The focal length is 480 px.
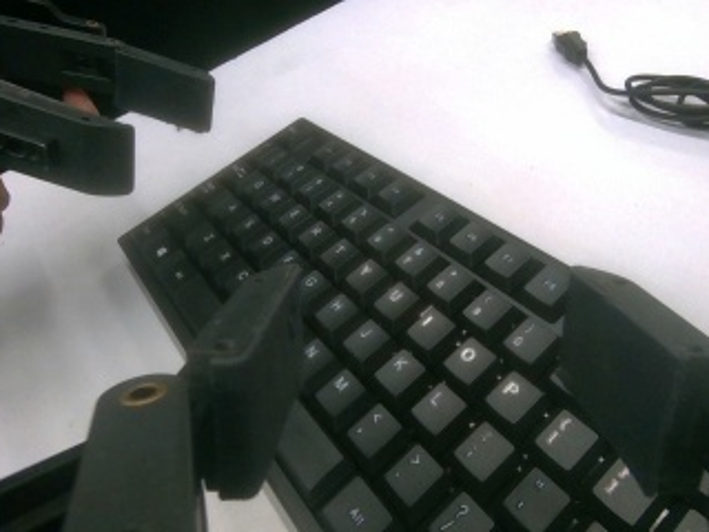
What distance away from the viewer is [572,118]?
262 millimetres

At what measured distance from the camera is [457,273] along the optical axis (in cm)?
18.1

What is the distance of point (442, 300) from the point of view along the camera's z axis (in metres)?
0.177

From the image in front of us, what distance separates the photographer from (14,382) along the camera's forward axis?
23.8 cm

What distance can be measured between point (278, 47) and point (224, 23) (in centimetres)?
9.1

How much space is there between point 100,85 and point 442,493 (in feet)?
0.660

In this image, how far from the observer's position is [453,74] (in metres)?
0.325

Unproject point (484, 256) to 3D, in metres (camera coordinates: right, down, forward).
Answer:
(0.052, -0.004, 0.188)

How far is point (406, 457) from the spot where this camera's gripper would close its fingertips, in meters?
0.060

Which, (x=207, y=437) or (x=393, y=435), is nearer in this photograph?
(x=207, y=437)

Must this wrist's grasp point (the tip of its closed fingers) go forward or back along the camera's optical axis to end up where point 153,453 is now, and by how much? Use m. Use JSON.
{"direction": "back", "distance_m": 0.056}

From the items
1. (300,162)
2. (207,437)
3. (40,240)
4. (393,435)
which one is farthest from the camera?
(40,240)

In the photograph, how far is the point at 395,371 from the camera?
0.534ft

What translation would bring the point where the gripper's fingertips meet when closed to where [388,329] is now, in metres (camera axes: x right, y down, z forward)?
(-0.004, 0.017, 0.068)

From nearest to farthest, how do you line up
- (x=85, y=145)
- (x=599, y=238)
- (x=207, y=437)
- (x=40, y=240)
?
(x=207, y=437) → (x=85, y=145) → (x=599, y=238) → (x=40, y=240)

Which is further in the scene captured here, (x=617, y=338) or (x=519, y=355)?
(x=519, y=355)

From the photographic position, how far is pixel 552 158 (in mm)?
244

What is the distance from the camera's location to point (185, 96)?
207 millimetres

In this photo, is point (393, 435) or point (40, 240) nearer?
point (393, 435)

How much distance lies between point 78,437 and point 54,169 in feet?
0.397

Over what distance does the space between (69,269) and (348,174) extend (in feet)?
0.562

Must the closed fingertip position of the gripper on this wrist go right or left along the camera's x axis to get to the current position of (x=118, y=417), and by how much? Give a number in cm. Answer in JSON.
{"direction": "left", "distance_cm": 4.6}

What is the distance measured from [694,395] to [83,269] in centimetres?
29.6

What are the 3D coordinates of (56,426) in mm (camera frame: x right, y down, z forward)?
(-126, 69, 214)

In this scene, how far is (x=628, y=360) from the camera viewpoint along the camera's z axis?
7.6 centimetres

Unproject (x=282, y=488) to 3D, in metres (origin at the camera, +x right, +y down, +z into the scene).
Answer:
(-0.022, 0.071, 0.155)

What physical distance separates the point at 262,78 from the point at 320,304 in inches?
10.37
